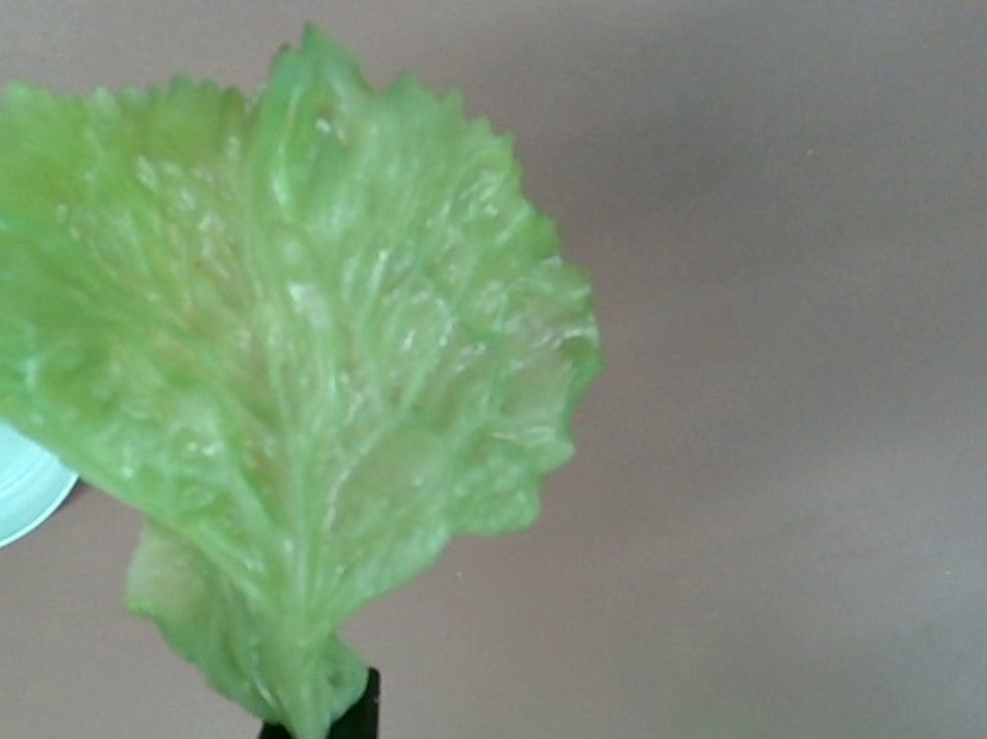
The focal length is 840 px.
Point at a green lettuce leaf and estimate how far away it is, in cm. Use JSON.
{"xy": [288, 311], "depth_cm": 12.5}
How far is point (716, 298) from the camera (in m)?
0.464
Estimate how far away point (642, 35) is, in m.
0.396
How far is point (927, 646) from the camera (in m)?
0.610
